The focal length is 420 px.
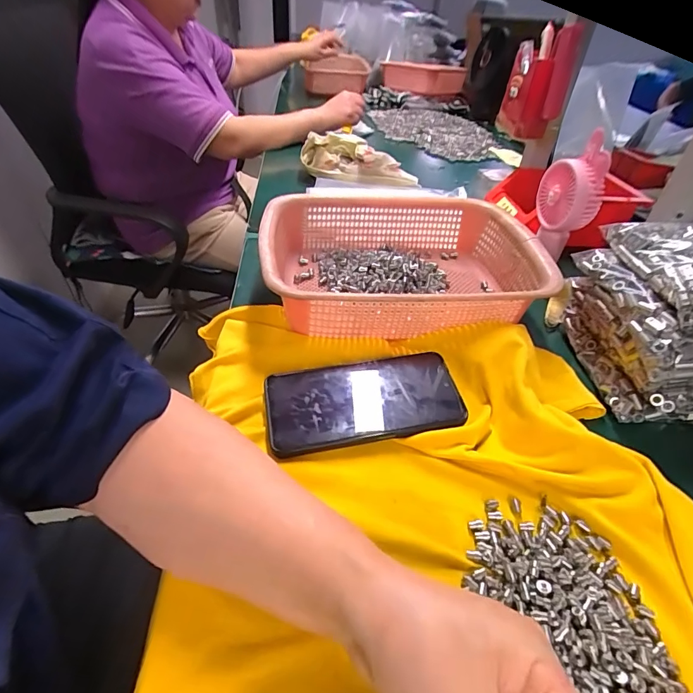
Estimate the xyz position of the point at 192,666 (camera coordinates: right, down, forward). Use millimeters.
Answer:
(-83, 172, 224)

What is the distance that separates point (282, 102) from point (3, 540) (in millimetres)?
1576

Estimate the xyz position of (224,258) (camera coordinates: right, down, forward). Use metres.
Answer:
(-0.308, -0.223, 1.056)

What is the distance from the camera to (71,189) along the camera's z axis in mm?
902

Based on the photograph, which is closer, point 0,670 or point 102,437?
point 0,670

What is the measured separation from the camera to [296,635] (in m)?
0.24

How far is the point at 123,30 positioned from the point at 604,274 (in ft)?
2.96

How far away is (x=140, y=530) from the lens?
0.24 meters

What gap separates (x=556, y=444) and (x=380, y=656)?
21.5 centimetres

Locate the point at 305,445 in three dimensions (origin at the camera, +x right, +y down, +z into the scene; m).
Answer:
(-0.032, 0.076, 0.322)

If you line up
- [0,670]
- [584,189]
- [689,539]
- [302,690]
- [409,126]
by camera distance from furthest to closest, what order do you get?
[409,126]
[584,189]
[689,539]
[302,690]
[0,670]

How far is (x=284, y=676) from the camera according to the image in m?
0.22

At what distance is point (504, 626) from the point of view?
17.4cm

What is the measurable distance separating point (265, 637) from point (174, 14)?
104.9 cm

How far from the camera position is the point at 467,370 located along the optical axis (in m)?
0.38

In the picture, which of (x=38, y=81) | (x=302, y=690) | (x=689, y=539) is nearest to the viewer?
(x=302, y=690)

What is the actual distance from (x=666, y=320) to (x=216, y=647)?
380mm

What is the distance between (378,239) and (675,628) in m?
0.46

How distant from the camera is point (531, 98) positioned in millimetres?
591

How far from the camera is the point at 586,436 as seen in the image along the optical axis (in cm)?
32.1

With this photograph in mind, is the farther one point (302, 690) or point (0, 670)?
point (302, 690)

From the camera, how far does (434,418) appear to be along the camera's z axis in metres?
0.34

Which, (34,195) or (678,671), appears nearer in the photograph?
(678,671)
